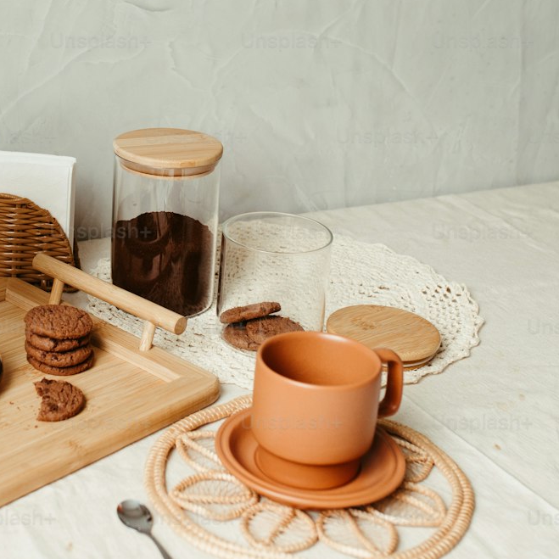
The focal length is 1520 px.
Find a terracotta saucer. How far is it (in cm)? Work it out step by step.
Position in the image: (346, 496)
Opposite edges: (216, 453), (397, 483)
Size in the image = √((397 − 216)² + (483 − 453)²) = 183 px
Physical size ≈ 14.1 cm
Distance = focal length × physical size / size in the image = 1520 × 14.1 / 183 = 117.1 cm
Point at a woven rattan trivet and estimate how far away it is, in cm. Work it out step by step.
Position in the image: (308, 529)
Opposite edges: (148, 489), (466, 529)
Size in the image = √((466 − 148)² + (529 − 489)²) = 321 px
Physical size ≈ 24.1 cm
Distance = focal length × physical size / size in the image = 1520 × 24.1 / 321 = 114.1 cm
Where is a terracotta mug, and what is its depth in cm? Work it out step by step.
Position in the image: (318, 405)
Opposite edges: (280, 482), (351, 341)
Size in the image = √((351 − 280)² + (482 − 341)²) = 158 px
Physical size ≈ 11.8 cm
Distance = focal length × physical size / size in the image = 1520 × 11.8 / 158 = 113.5 cm
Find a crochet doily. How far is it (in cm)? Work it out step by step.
Position in the image: (343, 290)
Opposite edges: (100, 316), (470, 298)
Size in the image = √((470 − 100)² + (316 − 298)²) = 370 px
Physical size ≈ 37.6 cm
Distance = focal length × physical size / size in the image = 1520 × 37.6 / 370 = 154.5 cm
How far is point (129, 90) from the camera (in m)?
1.68
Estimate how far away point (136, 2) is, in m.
1.65
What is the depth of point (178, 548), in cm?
112.0
